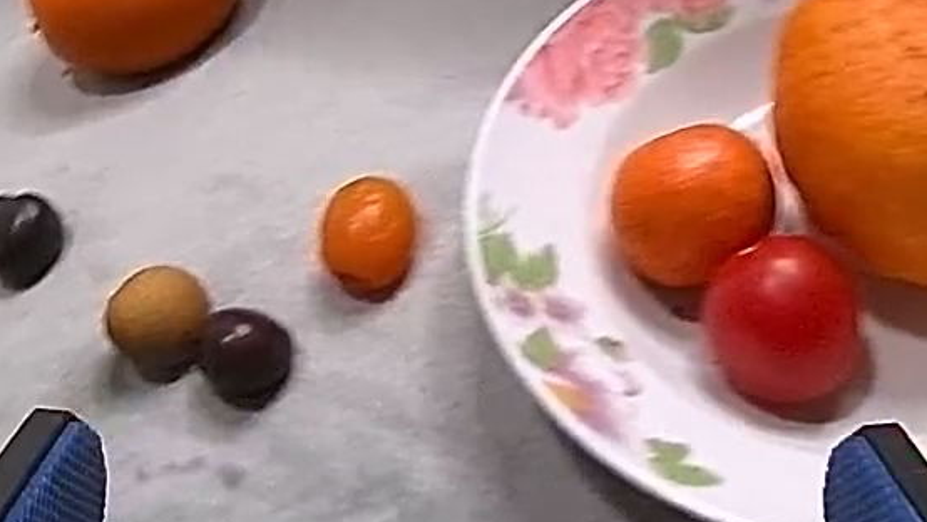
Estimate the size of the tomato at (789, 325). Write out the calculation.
Real size ~ 3.3 cm
Endpoints: (734, 396), (841, 260)
Size in pixels = sqrt((841 - 734)**2 + (396 - 260)**2) = 173 px
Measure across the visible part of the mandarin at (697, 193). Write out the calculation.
Real size ~ 3.8 cm
Endpoints: (617, 260), (758, 144)
Size in pixels = sqrt((758 - 617)**2 + (260 - 144)**2) = 183 px
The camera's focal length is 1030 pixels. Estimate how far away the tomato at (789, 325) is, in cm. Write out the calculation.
Distance from the camera = focal length * real size / size in pixels = 1030 * 3.3 / 173 = 19.6 cm
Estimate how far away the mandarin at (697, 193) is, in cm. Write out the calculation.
Distance from the camera = focal length * real size / size in pixels = 1030 * 3.8 / 183 = 21.4 cm
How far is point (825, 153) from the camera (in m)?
0.189
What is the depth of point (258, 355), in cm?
23.0
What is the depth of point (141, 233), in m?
0.286
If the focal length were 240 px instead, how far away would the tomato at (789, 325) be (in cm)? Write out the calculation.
Distance from the camera = focal length * real size / size in pixels = 240 * 3.3 / 173 = 4.6 cm
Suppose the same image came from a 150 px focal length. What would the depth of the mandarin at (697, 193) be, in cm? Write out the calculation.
Distance from the camera = focal length * real size / size in pixels = 150 * 3.8 / 183 = 3.1 cm
